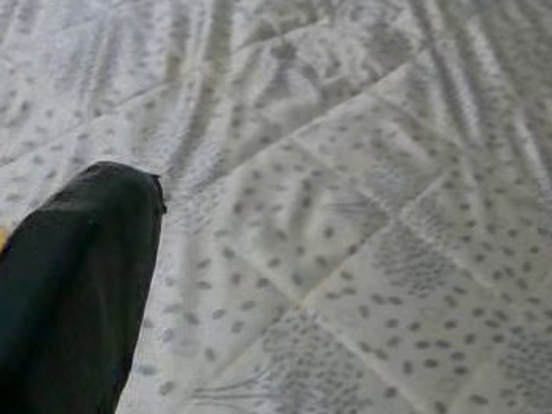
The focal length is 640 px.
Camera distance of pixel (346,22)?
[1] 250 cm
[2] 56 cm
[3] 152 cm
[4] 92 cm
[2]
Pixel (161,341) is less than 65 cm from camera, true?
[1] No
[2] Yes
[2]
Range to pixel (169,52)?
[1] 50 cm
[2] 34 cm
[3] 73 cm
[1]
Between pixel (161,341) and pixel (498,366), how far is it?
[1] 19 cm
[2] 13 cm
[1]
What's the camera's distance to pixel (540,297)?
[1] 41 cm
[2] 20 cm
[1]
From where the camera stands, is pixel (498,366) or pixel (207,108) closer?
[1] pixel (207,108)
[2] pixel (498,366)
[2]
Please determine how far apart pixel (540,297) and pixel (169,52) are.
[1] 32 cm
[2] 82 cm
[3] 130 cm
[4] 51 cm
[1]
